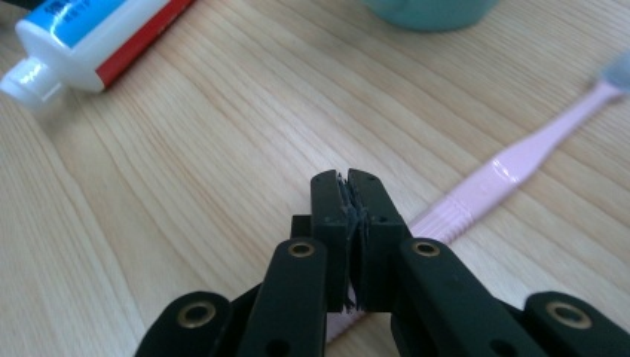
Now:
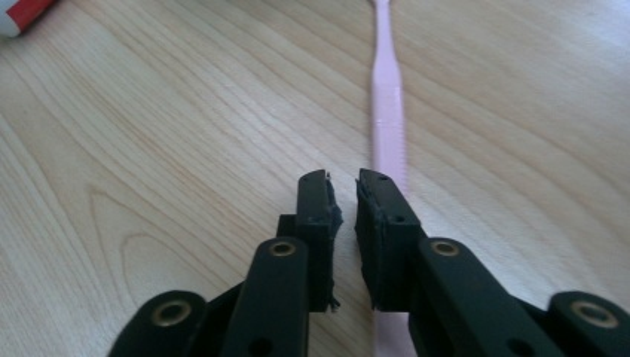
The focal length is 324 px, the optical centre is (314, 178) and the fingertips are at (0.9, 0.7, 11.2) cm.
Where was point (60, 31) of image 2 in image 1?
[145, 88]
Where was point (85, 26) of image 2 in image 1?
[172, 82]
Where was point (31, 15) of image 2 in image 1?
[117, 70]
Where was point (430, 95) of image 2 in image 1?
out of view
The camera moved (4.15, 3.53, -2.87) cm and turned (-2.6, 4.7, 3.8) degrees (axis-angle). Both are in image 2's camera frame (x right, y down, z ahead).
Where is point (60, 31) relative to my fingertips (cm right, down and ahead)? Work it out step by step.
Same point in image 1: (145, 88)
Lens distortion: small
With the camera's turn undone = (145, 88) rotated by (2.6, -4.7, -3.8) degrees = (100, 80)
Parallax in y = 80 - 31 = 49 px
Pixels from centre = 80 - 178 = -98 px
Depth = (focal length · move down - pixels from centre · move ahead) / parallax = (324 · 3.53 - (-98) · (-2.87)) / 49 = (1143.72 - 281.26) / 49 = 862.46 / 49 = 17.6 cm
Right of the camera ≈ -14.0 cm
Down from the camera ≈ -8.0 cm
From the fingertips = (right, down, depth) - fingertips = (-14.0, -8.0, 17.6) - (0.9, 0.7, 11.2) = (-14.9, -8.7, 6.4) cm
Between the fingers? no
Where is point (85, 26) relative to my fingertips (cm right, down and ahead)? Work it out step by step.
Same point in image 1: (172, 82)
Lens distortion: small
With the camera's turn undone = (172, 82) rotated by (2.6, -4.7, -3.8) degrees = (130, 73)
Parallax in y = 73 - 26 = 47 px
Pixels from centre = 73 - 178 = -105 px
Depth = (focal length · move down - pixels from centre · move ahead) / parallax = (324 · 3.53 - (-105) · (-2.87)) / 47 = (1143.72 - 301.35) / 47 = 842.37 / 47 = 17.9 cm
Right of the camera ≈ -12.8 cm
Down from the camera ≈ -8.5 cm
From the fingertips = (right, down, depth) - fingertips = (-12.8, -8.5, 17.9) - (0.9, 0.7, 11.2) = (-13.7, -9.2, 6.7) cm
Between the fingers? no
